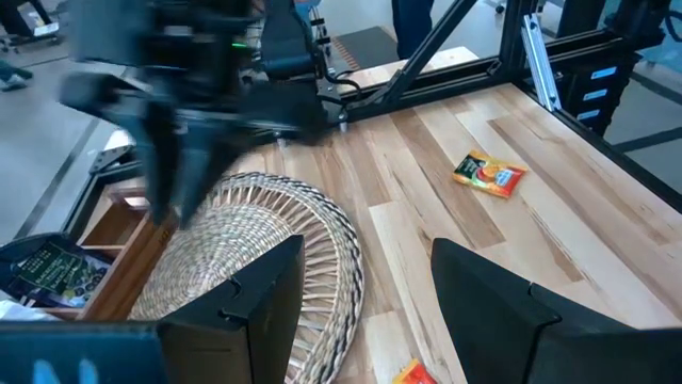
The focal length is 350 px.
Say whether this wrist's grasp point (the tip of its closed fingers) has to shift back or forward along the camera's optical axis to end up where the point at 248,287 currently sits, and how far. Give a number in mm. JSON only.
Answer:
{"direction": "back", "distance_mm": 40}

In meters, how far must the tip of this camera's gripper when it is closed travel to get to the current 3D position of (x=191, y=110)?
0.168

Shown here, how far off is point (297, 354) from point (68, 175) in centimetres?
267.5

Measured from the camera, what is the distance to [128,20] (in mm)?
170

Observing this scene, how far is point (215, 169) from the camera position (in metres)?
0.237

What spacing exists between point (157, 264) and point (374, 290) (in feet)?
0.890

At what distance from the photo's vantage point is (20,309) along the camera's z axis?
12.73 inches

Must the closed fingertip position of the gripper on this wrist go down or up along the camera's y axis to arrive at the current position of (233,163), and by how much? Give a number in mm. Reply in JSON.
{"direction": "up", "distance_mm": 42}

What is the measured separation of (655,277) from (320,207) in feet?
1.158

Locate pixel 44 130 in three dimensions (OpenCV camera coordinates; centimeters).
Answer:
(-249.8, -53.7, 285.0)

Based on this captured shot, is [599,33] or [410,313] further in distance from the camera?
[599,33]

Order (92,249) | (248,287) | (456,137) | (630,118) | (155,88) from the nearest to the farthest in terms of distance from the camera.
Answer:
(248,287)
(155,88)
(92,249)
(456,137)
(630,118)

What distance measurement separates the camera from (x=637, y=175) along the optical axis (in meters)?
0.410

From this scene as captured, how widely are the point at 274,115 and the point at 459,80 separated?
499 millimetres

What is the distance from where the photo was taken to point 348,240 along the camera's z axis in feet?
1.328

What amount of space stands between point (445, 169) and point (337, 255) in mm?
197

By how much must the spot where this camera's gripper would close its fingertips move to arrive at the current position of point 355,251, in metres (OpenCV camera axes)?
(0.004, 0.045, 0.283)

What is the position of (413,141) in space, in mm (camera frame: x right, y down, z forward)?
(108, -82, 530)

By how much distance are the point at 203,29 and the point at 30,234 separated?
240.5cm

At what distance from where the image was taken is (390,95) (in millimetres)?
574

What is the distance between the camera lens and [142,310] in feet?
1.245

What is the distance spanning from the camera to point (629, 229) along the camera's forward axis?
14.15 inches

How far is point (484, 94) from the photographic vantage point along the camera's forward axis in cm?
59.2

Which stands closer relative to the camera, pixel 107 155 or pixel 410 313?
pixel 410 313

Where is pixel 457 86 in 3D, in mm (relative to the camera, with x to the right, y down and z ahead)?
(197, -186, 593)

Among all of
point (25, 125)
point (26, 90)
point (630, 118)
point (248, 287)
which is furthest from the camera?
point (26, 90)

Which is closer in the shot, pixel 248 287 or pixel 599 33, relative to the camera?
pixel 248 287
